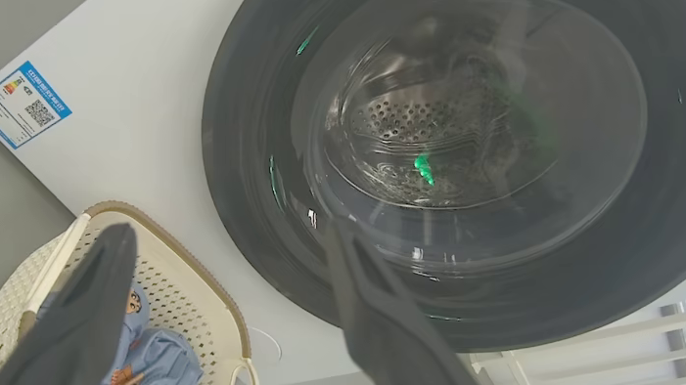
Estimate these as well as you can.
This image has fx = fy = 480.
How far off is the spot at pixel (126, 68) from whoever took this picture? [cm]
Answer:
42.4 centimeters
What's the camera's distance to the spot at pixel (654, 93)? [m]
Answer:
0.428 meters
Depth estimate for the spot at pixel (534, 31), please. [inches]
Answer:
16.7 inches
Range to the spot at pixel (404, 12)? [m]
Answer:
0.396 meters
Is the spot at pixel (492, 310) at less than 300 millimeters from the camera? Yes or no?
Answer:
No
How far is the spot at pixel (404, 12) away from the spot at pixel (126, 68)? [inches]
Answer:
10.0 inches
